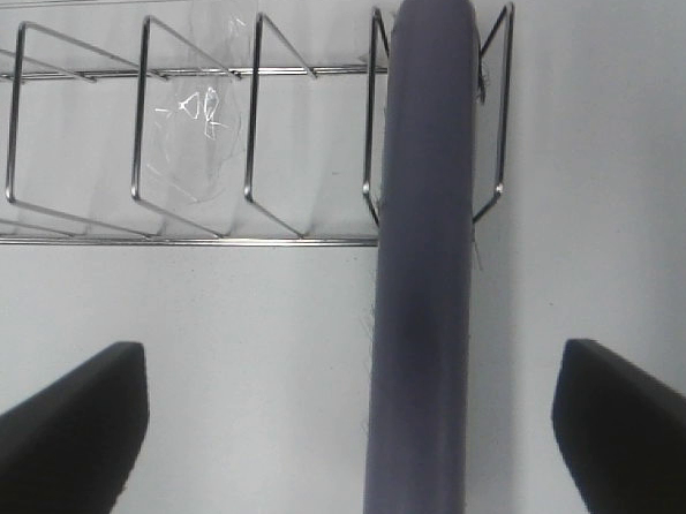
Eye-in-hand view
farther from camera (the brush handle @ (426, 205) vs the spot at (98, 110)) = The spot at (98, 110)
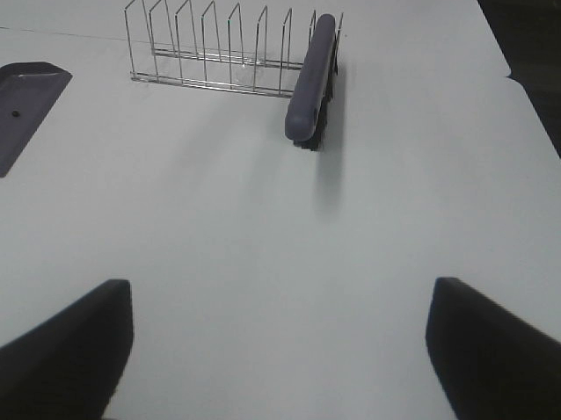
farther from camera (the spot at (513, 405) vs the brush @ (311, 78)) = The brush @ (311, 78)
